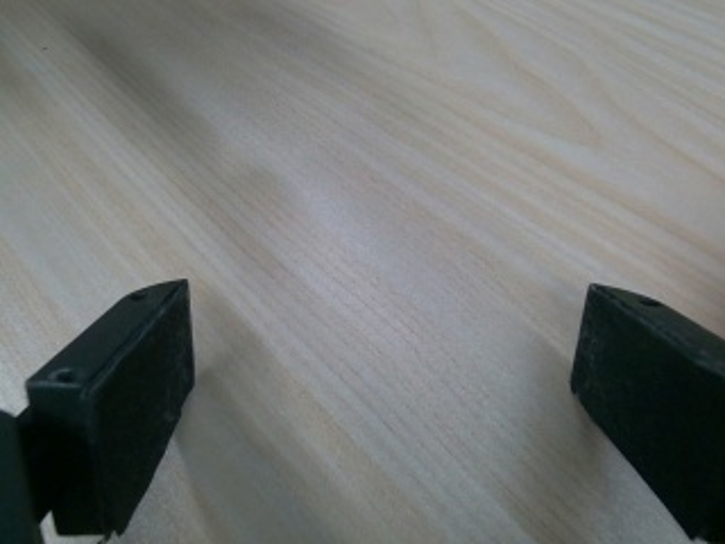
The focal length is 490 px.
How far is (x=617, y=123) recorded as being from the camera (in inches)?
5.65

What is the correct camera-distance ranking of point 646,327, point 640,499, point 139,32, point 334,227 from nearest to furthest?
point 646,327 → point 640,499 → point 334,227 → point 139,32

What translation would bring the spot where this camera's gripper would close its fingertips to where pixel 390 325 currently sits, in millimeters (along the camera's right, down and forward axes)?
(4, 5, -3)

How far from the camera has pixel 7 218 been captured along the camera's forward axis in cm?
11.8

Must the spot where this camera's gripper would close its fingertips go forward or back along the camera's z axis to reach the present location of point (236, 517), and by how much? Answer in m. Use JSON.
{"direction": "back", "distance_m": 0.024}

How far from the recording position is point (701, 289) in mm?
118

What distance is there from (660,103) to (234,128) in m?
0.124

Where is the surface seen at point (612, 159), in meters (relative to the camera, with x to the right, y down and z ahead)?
(0.067, -0.030, 0.137)

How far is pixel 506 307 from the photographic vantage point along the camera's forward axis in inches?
4.45

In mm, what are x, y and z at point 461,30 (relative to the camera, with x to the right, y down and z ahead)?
(32, -78, 161)

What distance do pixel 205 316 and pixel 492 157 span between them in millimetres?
85

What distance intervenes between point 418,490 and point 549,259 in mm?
62

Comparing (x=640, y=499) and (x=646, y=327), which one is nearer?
(x=646, y=327)

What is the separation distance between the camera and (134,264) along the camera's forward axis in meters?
0.113

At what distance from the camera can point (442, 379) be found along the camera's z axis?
0.342ft

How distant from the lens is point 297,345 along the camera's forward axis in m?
0.106

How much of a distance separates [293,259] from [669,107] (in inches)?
4.67

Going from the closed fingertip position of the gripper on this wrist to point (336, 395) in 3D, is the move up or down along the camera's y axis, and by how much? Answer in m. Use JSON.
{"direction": "down", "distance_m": 0.019}

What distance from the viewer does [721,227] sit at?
0.127m

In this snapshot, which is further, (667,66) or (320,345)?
(667,66)

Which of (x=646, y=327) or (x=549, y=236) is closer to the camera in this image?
(x=646, y=327)

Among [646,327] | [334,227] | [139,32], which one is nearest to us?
[646,327]

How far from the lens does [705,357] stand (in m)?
0.066

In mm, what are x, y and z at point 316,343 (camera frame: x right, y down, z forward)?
(-10, 15, 106)

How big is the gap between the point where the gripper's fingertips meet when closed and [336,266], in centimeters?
1.2

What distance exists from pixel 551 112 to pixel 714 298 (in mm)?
64

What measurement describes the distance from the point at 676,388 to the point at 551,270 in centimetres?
5.2
